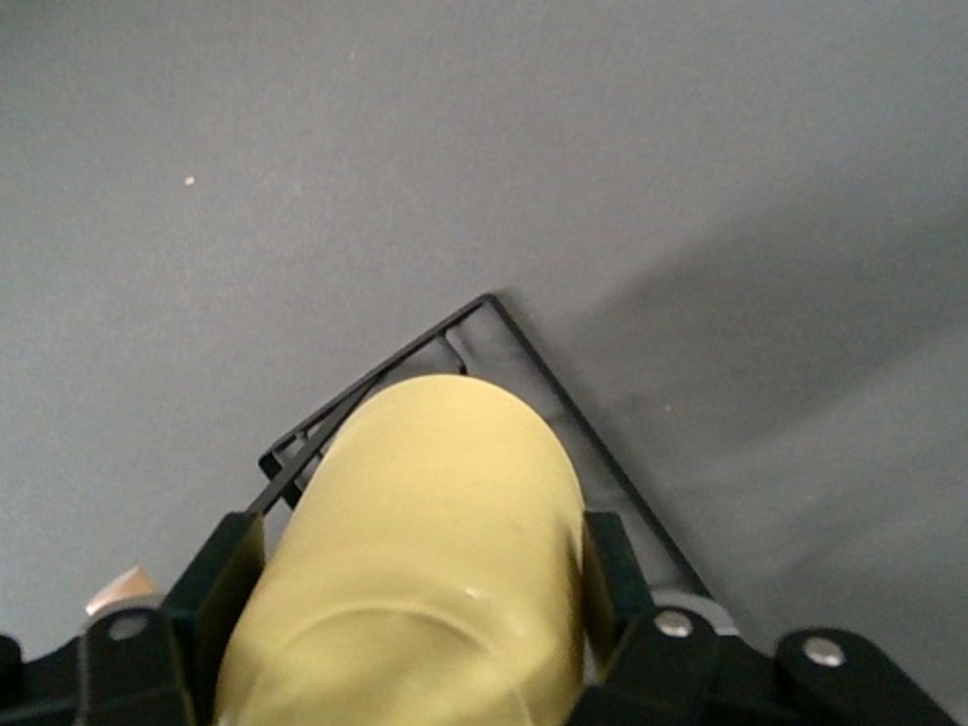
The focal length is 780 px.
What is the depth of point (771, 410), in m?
0.311
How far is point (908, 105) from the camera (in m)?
0.279
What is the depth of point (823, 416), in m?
0.307
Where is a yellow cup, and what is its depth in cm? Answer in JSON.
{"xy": [408, 632], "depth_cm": 11.7}
